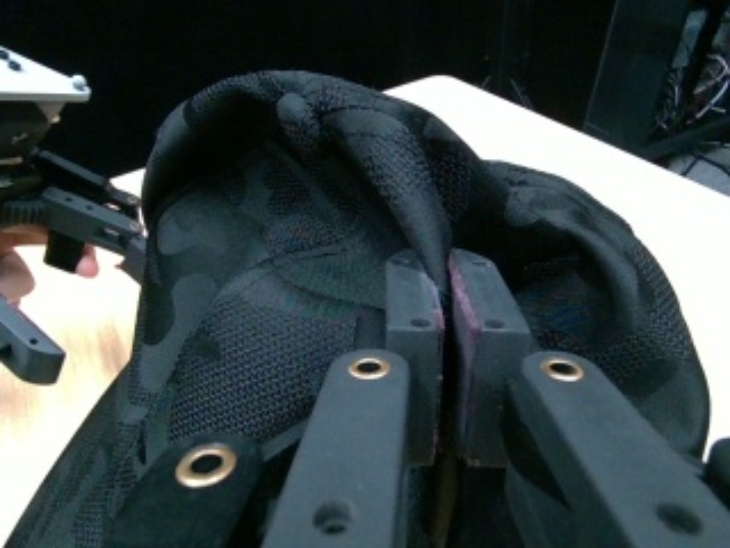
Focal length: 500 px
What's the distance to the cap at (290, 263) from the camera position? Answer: The cap at (290, 263) sits about 102 mm away.
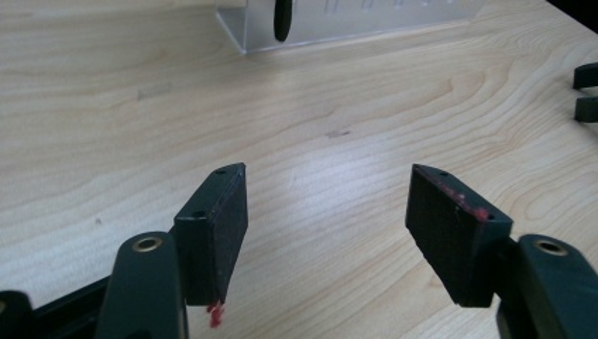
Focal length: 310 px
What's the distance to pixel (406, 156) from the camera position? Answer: Pixel (406, 156) sits about 274 mm away.
